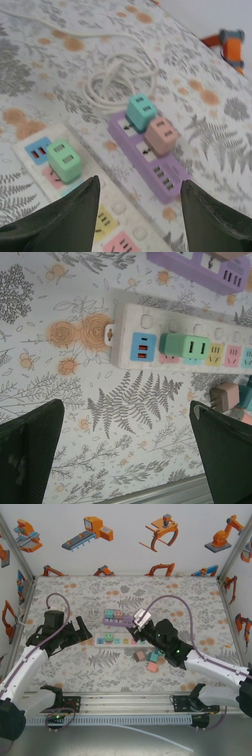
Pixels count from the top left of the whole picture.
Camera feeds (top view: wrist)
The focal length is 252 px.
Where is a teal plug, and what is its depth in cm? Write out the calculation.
Pixel: (143, 111)
Edges: (129, 121), (151, 102)
Size in the image = sqrt((151 - 129)^2 + (121 - 102)^2) = 29 px
Real size: about 4.5 cm
Distance from the camera = focal length * real size / size in the image = 252 * 4.5 / 29 = 39.1 cm
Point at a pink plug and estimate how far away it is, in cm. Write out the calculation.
Pixel: (160, 134)
Edges: (149, 122), (172, 149)
Size in the image = sqrt((172 - 149)^2 + (149 - 122)^2) = 35 px
Real size: about 5.1 cm
Distance from the camera = focal length * real size / size in the image = 252 * 5.1 / 35 = 36.7 cm
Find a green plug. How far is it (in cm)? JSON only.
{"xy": [65, 160], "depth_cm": 29.2}
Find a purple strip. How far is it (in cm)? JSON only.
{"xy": [151, 163], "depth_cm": 36.8}
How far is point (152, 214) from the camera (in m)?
0.362
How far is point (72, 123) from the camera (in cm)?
40.9
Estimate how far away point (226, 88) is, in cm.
53.9
